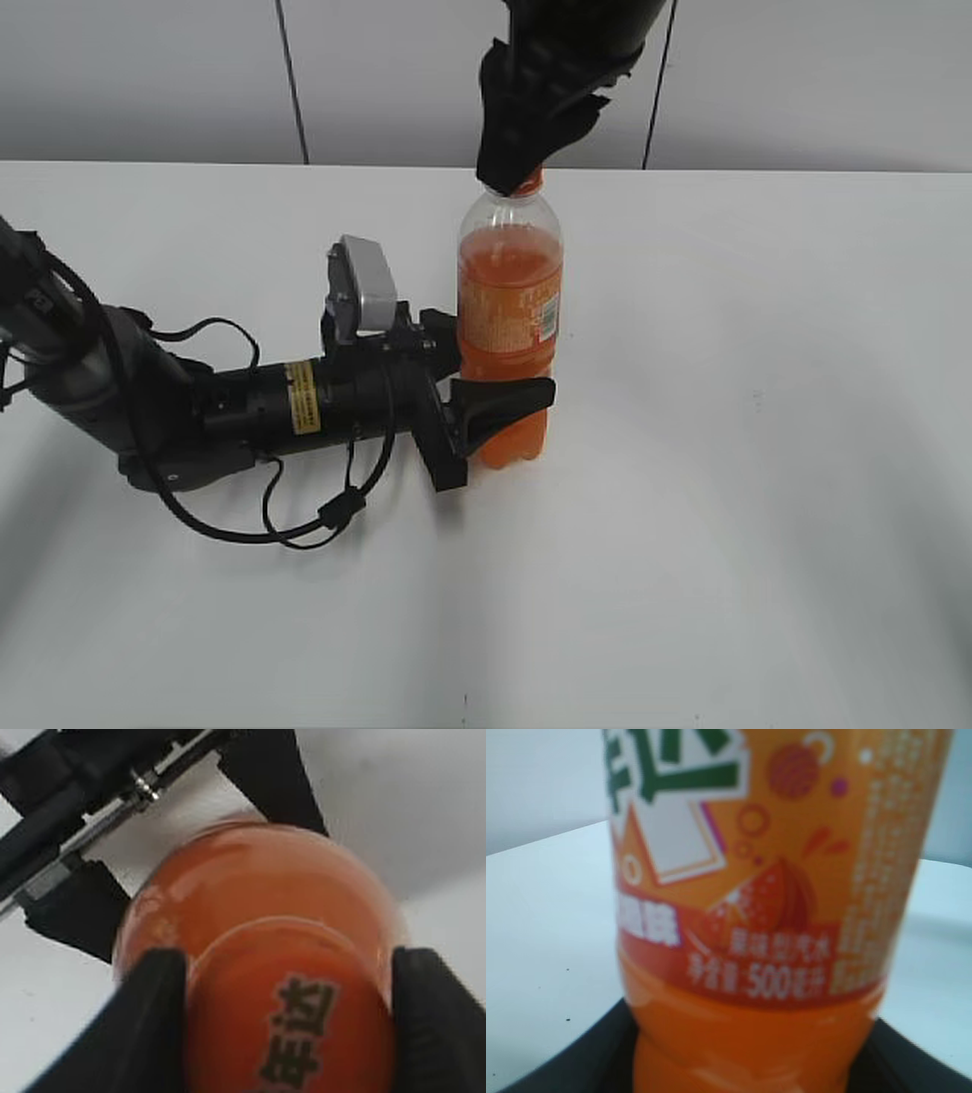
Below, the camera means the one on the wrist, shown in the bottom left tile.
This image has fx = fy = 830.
> If I'm looking through this camera, how far away is the cap at (289, 1051)?
A. 7.8 centimetres
B. 5.5 centimetres
C. 11.0 centimetres
D. 3.9 centimetres
C. 11.0 centimetres
> Distance from camera to the spot at (447, 911): does it exceed 27 centimetres?
A. Yes
B. No
A. Yes
> In terms of distance from the camera, by what margin does the spot at (166, 899) exceed the spot at (365, 1006)?
A. 16.7 centimetres
B. 8.2 centimetres
C. 2.0 centimetres
D. 4.0 centimetres
D. 4.0 centimetres
> How much more distant from the viewpoint is the spot at (131, 848) than the spot at (315, 914)?
A. 10.9 centimetres
B. 19.2 centimetres
B. 19.2 centimetres
> camera to the spot at (341, 873) distance pls
A. 27.2 centimetres
B. 15.8 centimetres
C. 47.0 centimetres
D. 9.1 centimetres
B. 15.8 centimetres
